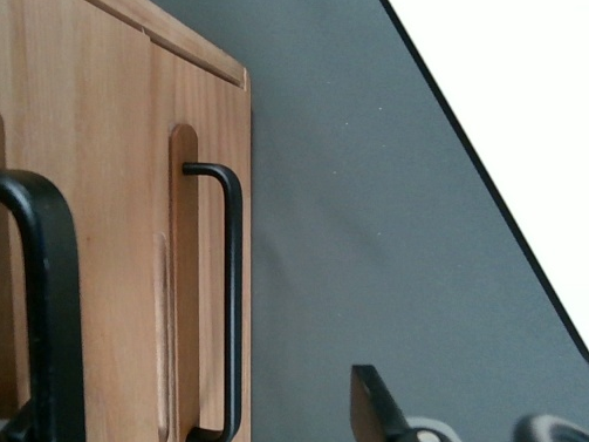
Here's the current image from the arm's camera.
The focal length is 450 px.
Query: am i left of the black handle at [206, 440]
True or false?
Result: False.
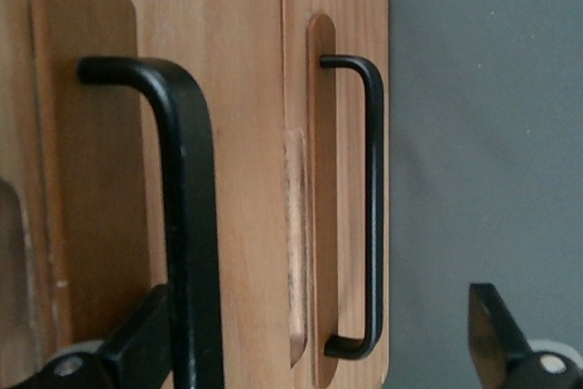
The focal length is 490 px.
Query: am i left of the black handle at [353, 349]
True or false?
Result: True.
